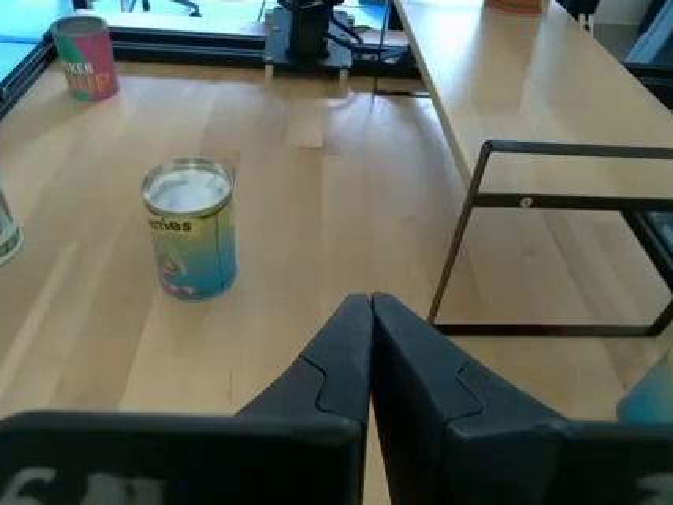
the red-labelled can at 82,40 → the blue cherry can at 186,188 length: 35 cm
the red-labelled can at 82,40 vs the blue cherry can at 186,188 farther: The red-labelled can
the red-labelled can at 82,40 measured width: 6 cm
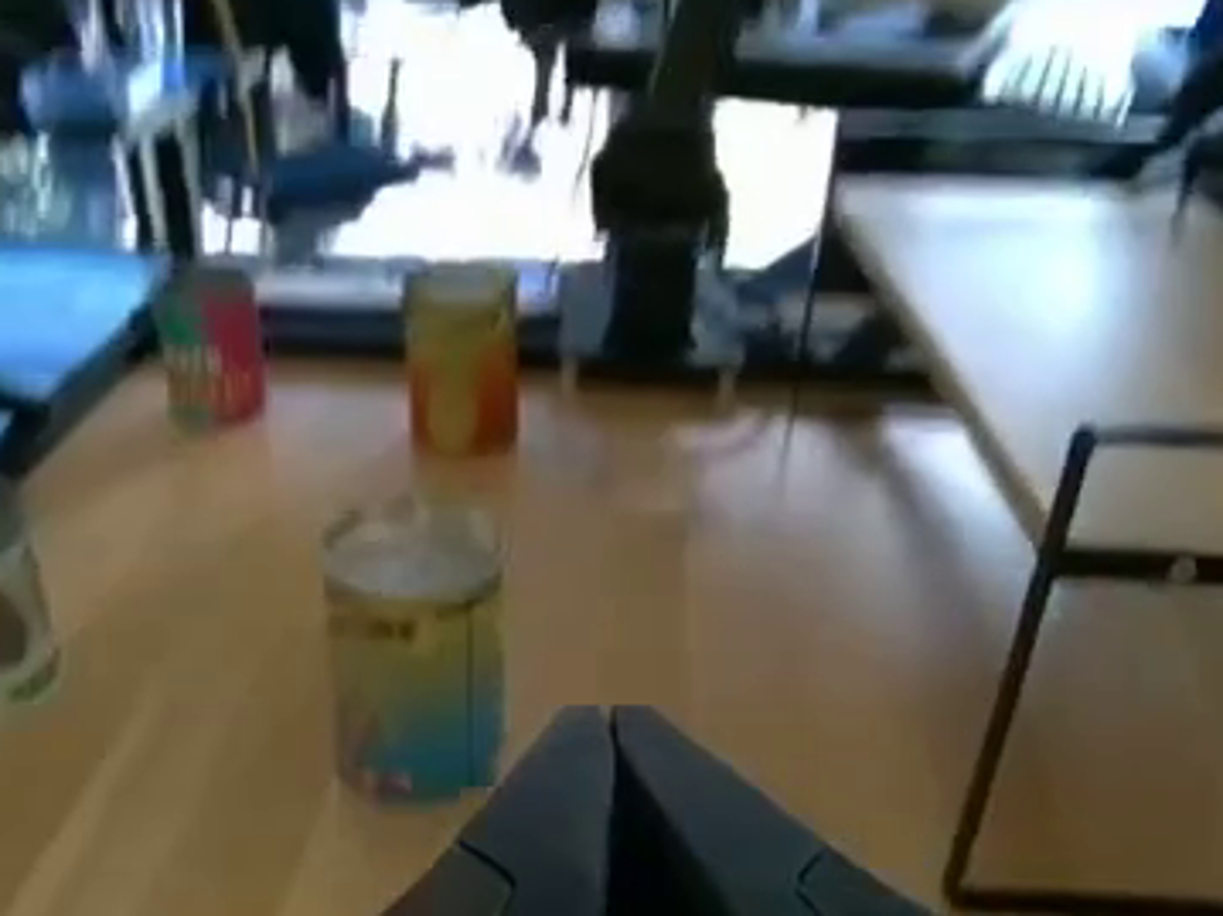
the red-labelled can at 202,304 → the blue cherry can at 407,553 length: 35 cm
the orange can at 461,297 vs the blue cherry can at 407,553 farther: The orange can
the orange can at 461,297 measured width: 6 cm
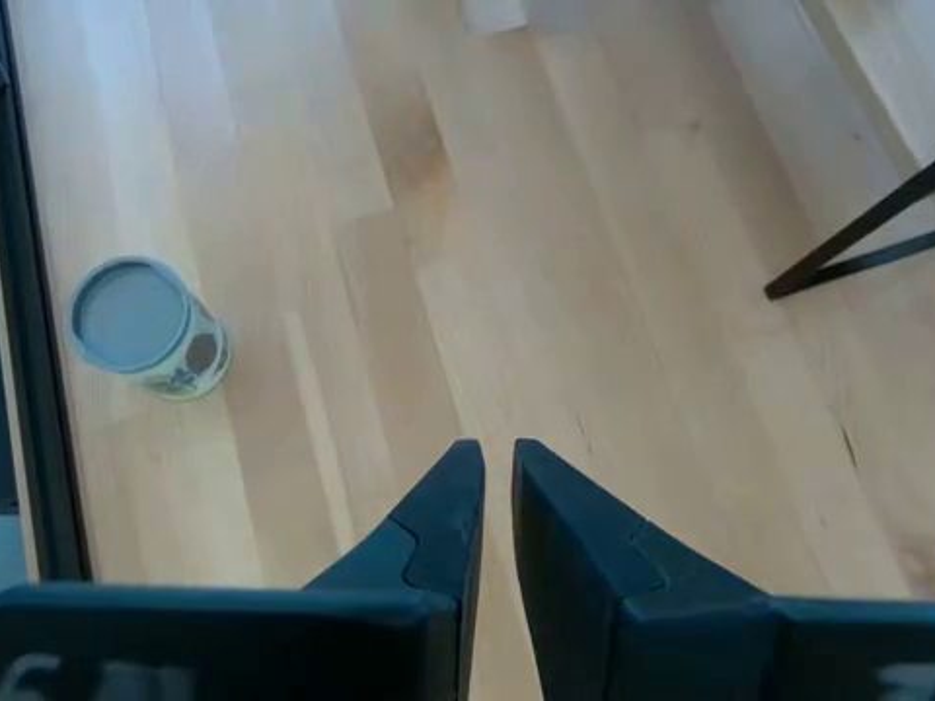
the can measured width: 6 cm
